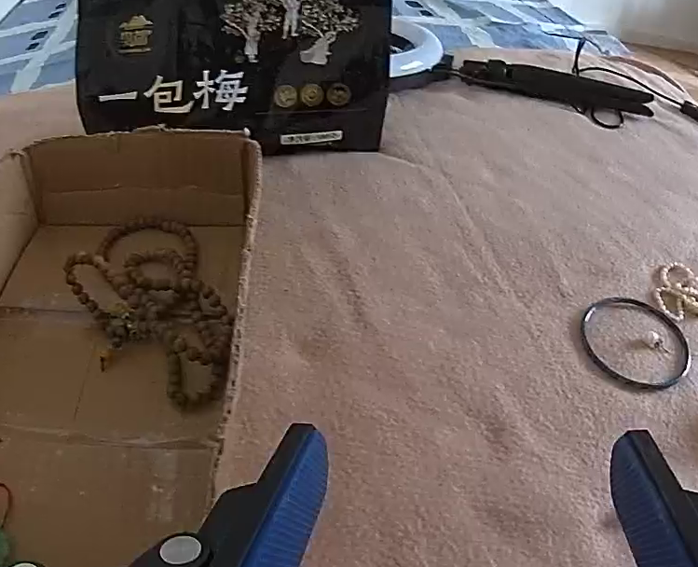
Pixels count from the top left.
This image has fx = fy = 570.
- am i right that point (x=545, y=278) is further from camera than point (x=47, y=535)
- yep
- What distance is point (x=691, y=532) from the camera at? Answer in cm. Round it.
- 7 cm
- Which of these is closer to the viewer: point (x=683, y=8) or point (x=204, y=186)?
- point (x=204, y=186)
